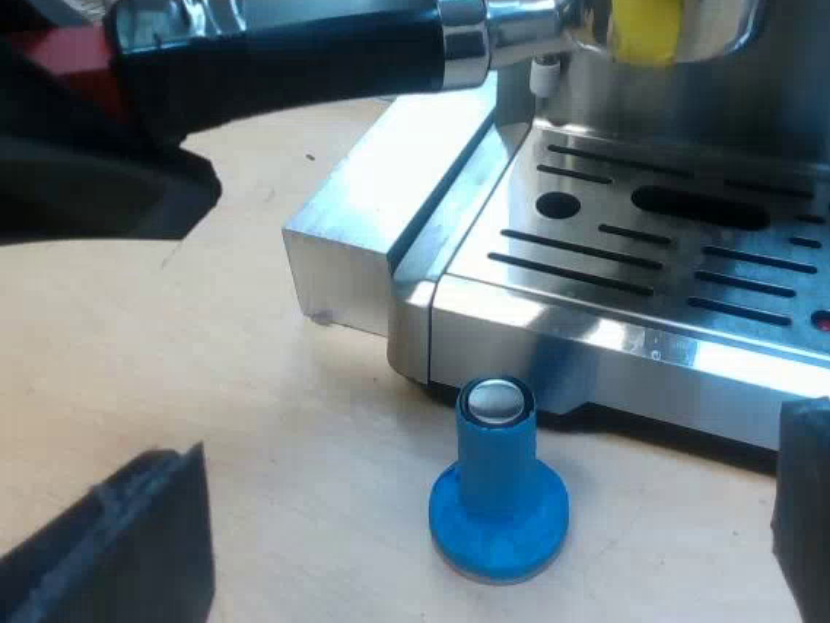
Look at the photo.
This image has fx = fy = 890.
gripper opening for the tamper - 4.6 centimetres
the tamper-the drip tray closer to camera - the tamper
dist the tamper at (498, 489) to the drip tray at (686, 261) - 11.9 centimetres
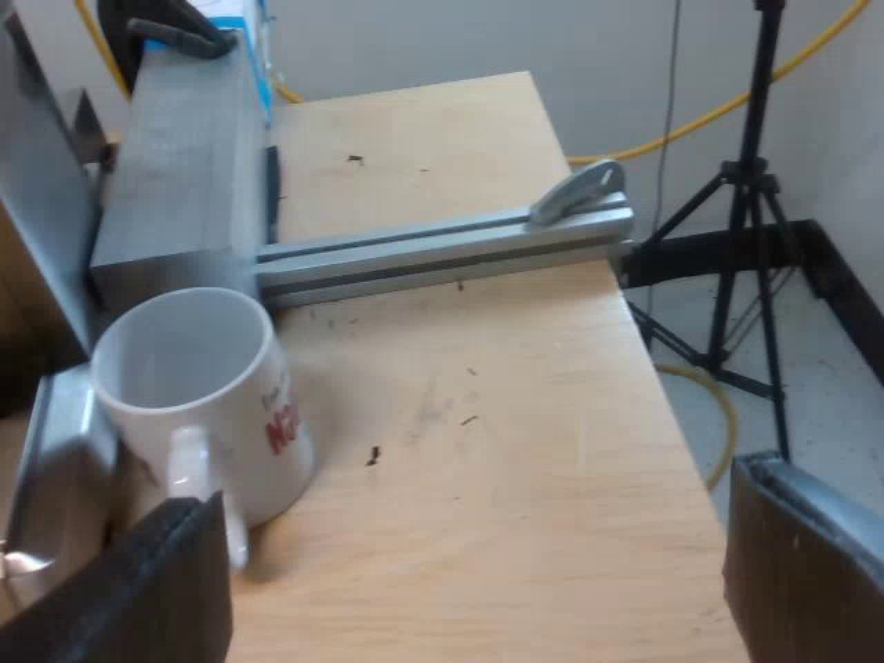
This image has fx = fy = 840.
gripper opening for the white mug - 7.7 centimetres
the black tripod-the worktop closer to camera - the worktop
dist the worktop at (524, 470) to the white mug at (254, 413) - 13.9 centimetres
